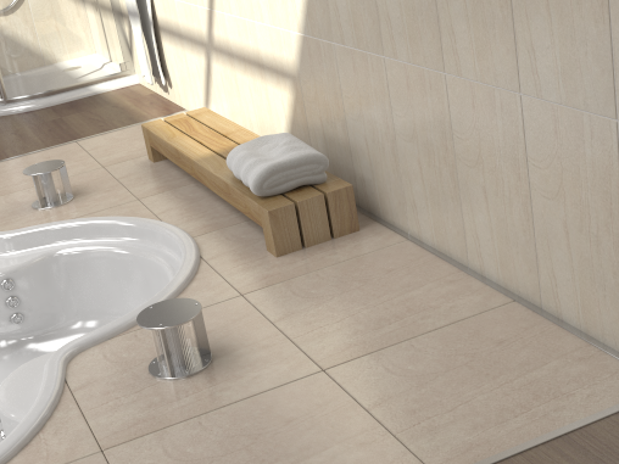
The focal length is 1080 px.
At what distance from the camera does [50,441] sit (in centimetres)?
224

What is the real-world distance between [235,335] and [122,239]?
99 cm

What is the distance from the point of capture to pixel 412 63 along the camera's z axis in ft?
8.72

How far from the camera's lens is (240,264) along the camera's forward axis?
2970 mm

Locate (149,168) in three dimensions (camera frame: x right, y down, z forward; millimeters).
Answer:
(-593, -234, 3969)

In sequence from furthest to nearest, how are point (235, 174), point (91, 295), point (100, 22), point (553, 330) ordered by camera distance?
1. point (100, 22)
2. point (91, 295)
3. point (235, 174)
4. point (553, 330)

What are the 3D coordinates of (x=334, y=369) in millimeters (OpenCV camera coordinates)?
(53, 296, 2338)

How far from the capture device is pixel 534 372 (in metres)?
2.20

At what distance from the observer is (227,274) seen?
9.58ft

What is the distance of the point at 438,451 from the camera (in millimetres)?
1994

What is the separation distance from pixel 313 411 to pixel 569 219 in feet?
2.14

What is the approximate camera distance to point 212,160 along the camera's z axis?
3451 mm

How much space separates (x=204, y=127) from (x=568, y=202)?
189cm

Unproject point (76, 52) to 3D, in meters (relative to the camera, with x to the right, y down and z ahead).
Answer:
(-1.14, -0.88, 5.24)

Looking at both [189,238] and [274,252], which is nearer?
[274,252]

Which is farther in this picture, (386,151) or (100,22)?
(100,22)

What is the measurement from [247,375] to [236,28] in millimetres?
1745

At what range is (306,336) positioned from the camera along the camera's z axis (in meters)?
2.50

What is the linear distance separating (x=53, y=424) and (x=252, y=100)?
1.81 m

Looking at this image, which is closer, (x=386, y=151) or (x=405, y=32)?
(x=405, y=32)

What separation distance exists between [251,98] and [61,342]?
3.57ft

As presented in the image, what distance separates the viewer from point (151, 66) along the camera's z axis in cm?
499

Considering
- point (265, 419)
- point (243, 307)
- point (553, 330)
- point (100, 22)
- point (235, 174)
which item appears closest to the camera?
point (265, 419)
